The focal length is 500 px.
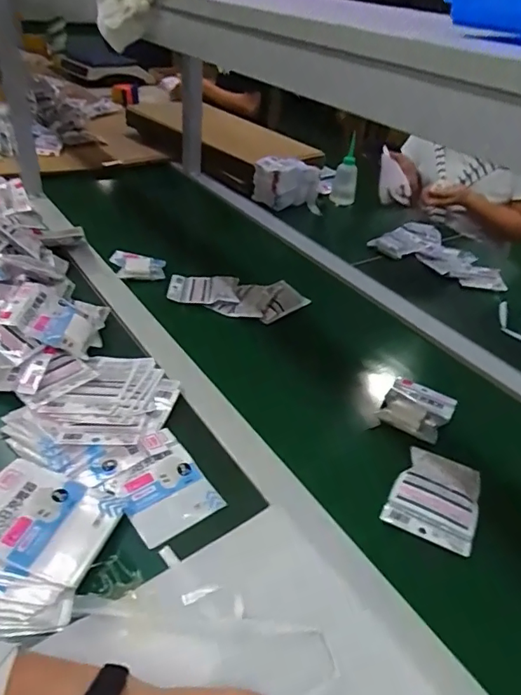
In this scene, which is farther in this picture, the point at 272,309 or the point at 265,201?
the point at 265,201

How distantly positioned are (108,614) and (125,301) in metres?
0.55

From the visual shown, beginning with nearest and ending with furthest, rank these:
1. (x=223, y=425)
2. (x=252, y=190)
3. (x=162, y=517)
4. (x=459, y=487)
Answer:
(x=162, y=517), (x=459, y=487), (x=223, y=425), (x=252, y=190)

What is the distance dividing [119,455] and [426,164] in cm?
123.0

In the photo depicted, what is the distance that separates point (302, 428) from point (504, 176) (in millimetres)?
869

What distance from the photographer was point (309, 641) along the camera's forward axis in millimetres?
453

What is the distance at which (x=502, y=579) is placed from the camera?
2.316ft

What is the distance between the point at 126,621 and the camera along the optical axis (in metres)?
0.45

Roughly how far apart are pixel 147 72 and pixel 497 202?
148.4 centimetres

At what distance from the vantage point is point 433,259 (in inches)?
43.42

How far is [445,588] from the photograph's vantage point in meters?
0.72

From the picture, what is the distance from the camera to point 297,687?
42.5cm

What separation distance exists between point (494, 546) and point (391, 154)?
3.263 ft

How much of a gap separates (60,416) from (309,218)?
885 mm

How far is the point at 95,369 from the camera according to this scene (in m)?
0.71

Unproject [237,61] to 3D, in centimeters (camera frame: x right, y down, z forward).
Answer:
(-2.2, -28.4, 50.0)

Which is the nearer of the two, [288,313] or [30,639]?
[30,639]

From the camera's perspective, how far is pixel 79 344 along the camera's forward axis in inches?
28.46

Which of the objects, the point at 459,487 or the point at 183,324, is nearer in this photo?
the point at 459,487

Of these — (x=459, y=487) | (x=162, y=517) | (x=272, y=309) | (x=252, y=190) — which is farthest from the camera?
(x=252, y=190)

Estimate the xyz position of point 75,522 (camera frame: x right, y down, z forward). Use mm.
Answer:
(-191, 180, 518)

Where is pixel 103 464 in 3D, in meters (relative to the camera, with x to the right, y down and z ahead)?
(-0.183, 0.136, 0.585)

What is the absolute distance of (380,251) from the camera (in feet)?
3.71
